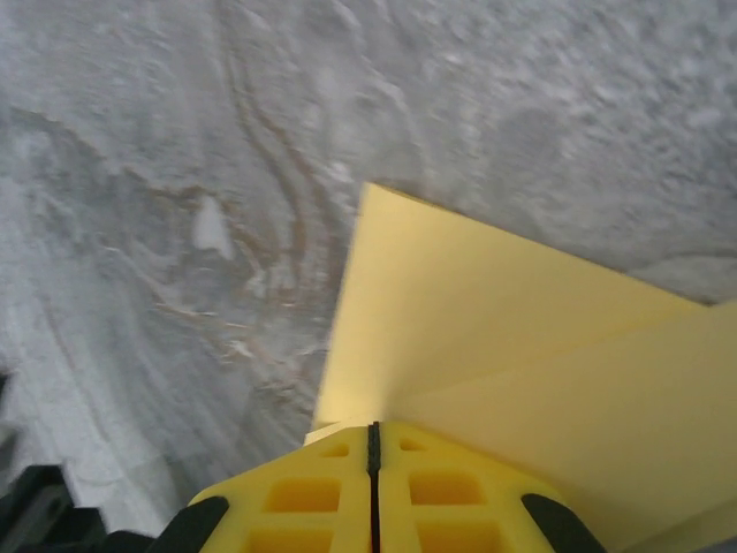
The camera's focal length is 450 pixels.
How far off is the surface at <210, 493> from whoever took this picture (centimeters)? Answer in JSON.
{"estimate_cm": 6}
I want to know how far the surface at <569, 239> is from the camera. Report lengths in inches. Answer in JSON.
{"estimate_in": 3}
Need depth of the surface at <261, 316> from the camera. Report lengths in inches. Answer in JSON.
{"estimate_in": 5}
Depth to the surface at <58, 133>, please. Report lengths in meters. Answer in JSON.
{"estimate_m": 0.22}
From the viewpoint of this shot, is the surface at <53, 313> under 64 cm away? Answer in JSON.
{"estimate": true}
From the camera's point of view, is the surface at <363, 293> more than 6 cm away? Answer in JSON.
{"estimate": true}
